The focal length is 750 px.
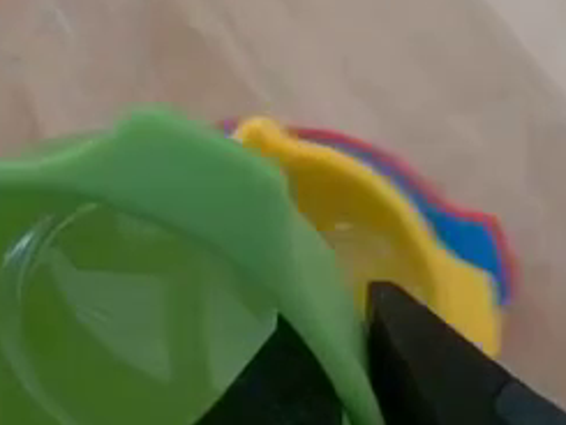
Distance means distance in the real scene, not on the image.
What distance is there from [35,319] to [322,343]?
6.8cm

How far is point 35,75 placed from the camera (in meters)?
0.26

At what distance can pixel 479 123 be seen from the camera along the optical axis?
0.21 meters

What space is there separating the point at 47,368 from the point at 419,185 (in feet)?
0.37

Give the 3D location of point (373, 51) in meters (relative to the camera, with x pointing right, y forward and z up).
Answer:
(0.026, 0.222, 0.048)

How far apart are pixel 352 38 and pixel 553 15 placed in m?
0.06

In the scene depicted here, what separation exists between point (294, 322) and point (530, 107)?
0.461ft

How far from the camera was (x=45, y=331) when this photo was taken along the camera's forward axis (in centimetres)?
13.1

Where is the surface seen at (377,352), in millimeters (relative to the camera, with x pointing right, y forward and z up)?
(11, 87, -16)

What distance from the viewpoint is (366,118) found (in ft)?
0.71

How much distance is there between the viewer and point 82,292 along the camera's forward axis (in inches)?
5.16

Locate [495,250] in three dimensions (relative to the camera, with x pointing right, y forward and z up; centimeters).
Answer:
(5.4, 19.2, -1.0)

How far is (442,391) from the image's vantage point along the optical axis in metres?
0.07

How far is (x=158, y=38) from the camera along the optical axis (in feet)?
0.81

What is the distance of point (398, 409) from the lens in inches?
3.00

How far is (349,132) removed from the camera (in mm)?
219
